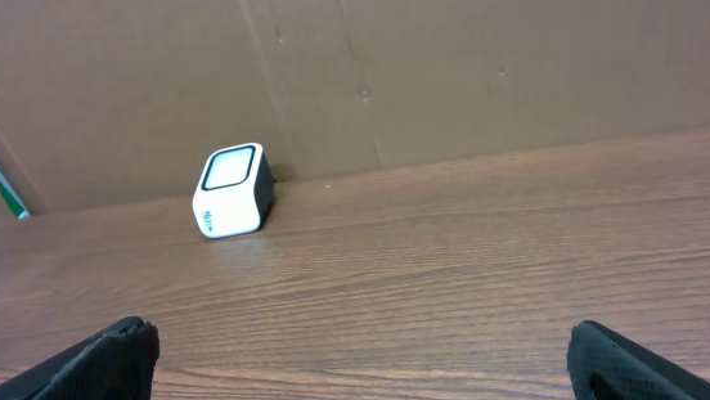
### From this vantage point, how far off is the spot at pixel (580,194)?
45.5 cm.

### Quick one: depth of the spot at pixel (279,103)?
65.1 cm.

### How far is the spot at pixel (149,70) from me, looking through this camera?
68.2 cm.

